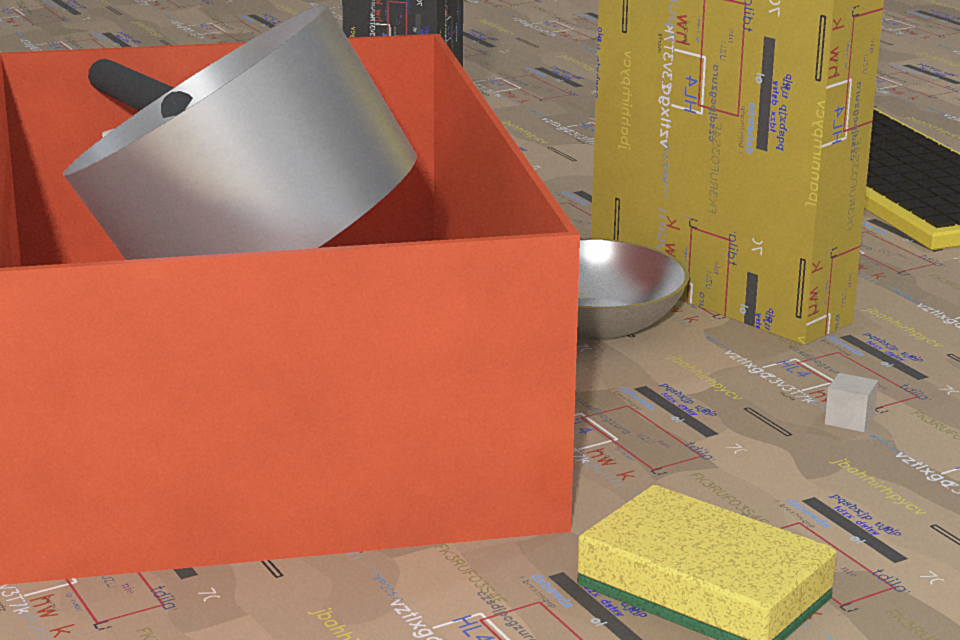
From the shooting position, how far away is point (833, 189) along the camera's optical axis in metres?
1.192

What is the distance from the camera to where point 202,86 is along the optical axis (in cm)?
108.7

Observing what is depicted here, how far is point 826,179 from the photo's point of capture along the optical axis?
118.3cm

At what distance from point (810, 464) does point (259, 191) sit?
1.180 ft

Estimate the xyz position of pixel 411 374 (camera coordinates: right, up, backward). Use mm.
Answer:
(-35, -28, -939)

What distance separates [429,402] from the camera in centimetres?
94.8

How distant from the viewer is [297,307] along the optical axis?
91.3 centimetres

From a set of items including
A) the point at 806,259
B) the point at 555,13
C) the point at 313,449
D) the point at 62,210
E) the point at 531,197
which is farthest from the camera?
the point at 555,13

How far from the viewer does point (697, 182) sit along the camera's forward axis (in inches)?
49.22

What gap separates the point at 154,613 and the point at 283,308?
0.538 feet

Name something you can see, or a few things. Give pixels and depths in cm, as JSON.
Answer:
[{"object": "sponge", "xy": [706, 567], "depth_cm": 90.6}]

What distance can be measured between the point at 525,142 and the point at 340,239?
335mm

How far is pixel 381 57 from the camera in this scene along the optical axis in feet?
4.203

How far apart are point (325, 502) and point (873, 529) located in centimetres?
29.5

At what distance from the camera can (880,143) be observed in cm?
156.7

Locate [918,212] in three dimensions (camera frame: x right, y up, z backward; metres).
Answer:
(0.333, 0.082, -1.411)

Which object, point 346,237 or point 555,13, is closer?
point 346,237

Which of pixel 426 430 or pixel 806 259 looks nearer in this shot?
pixel 426 430
